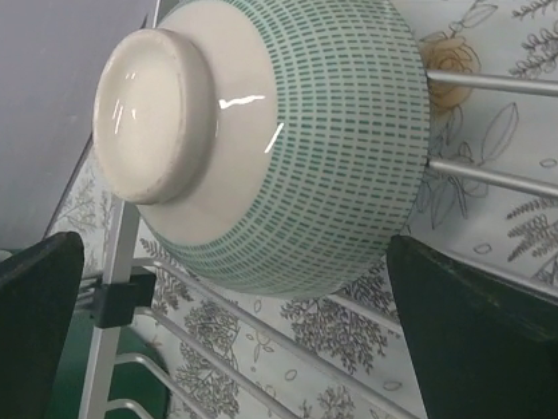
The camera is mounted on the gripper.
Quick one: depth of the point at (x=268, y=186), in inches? approximately 5.2 in
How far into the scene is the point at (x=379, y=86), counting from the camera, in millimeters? approximately 132 mm
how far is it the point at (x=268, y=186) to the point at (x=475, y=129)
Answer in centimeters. approximately 9.0 cm
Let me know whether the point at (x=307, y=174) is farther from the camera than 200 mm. no
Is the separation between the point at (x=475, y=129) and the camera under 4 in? no
